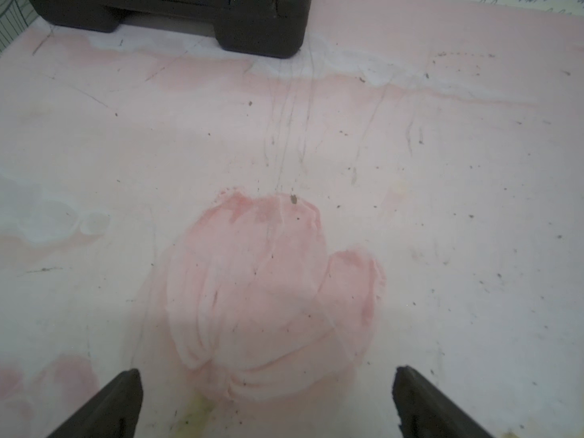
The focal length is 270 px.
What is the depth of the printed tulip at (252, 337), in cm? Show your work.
Actual span ≈ 9.5 cm
Opposite edges: (171, 333), (369, 343)
Apparent span = √((369 - 171)² + (343 - 333)²) = 198 px
Depth = focal length × actual span / apparent span = 270 × 9.5 / 198 = 13.0 cm
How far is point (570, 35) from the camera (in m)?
0.261
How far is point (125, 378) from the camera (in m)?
0.088
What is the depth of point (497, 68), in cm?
23.3
